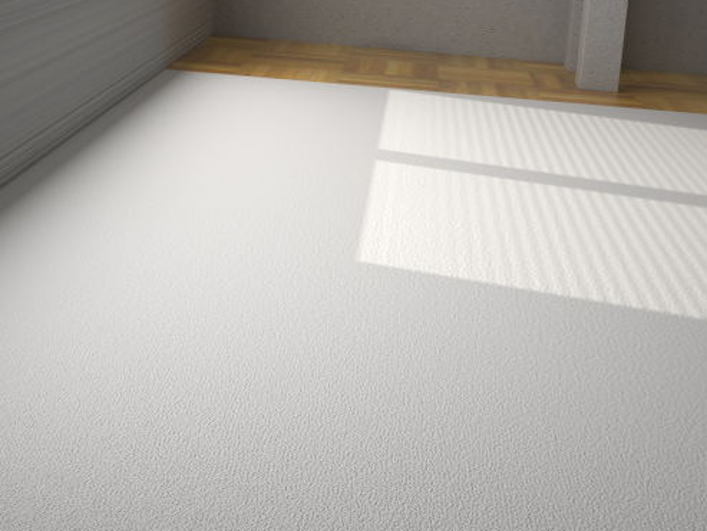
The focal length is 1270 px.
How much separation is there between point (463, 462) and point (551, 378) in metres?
0.47

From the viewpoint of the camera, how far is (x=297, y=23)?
7346mm

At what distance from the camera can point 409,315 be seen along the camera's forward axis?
3.02 m

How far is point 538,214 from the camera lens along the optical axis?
13.0 ft

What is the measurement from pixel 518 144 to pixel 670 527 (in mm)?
2999

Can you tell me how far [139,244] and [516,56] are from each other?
4.38 m

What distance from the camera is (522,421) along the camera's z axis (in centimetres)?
249

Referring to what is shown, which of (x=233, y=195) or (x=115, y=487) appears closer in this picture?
(x=115, y=487)

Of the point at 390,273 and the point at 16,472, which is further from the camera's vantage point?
the point at 390,273

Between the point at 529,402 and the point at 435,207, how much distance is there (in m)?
1.47

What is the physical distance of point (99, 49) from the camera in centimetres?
478

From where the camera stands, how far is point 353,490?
218 cm

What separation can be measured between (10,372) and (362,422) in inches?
27.5

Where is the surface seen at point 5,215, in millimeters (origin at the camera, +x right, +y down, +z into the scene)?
(-961, -140, 3554)

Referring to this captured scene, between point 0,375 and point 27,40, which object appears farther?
point 27,40

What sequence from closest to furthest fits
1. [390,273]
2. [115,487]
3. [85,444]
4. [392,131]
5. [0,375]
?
[115,487] → [85,444] → [0,375] → [390,273] → [392,131]

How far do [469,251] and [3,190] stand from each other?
1.40 metres

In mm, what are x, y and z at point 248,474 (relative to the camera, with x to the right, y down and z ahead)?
(-175, 347, 2212)

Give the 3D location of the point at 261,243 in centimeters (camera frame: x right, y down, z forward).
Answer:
(-25, -6, 348)

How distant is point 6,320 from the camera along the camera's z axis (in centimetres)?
281

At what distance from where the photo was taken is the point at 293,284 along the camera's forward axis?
10.4 ft

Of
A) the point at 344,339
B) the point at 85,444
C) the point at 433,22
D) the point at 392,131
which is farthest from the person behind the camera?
the point at 433,22

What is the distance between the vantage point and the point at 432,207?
13.0ft
